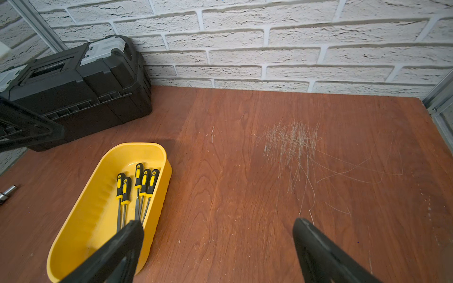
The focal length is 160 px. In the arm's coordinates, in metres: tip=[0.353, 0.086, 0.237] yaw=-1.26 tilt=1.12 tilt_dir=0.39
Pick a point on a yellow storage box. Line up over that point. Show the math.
Yellow storage box: pixel (88, 228)
Going straight down, the gripper lands at: (240, 255)
Gap right in the image ≈ -0.310 m
Gap up in the image ≈ 0.042 m
Image right, in the arm's axes = (cos(yaw), sin(yaw)) = (cos(-1.26), sin(-1.26)) = (0.306, -0.952)
Image up, in the arm's axes = (-sin(yaw), cos(yaw)) = (0.952, 0.306)
Move = gap right · image right + gap up · image up = -0.310 · (0.306, -0.952) + 0.042 · (0.952, 0.306) = (-0.055, 0.308) m
New position = tip + move = (0.353, 0.086) + (-0.055, 0.308) = (0.298, 0.394) m
Length of the move = √((-0.055)² + 0.308²) = 0.313 m
Lined up before moving (within 0.02 m)? 0.313 ≥ 0.02, so no
